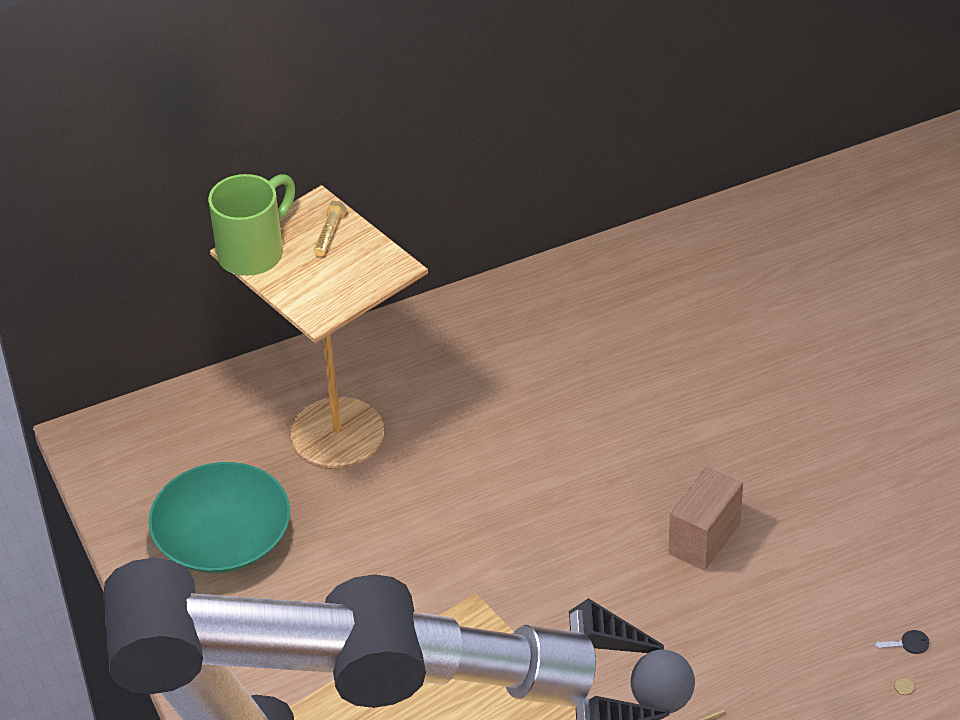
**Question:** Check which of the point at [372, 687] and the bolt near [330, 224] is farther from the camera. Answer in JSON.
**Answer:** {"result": "bolt near [330, 224]"}

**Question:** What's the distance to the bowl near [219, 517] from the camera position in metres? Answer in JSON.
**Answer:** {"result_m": 2.59}

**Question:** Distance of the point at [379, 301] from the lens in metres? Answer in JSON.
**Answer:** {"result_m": 2.45}

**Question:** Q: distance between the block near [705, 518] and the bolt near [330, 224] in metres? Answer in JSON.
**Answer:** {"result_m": 0.49}

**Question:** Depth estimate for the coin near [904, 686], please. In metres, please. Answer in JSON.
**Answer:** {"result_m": 2.42}

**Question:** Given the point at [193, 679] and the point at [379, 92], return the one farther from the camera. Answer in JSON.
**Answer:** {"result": "point at [379, 92]"}

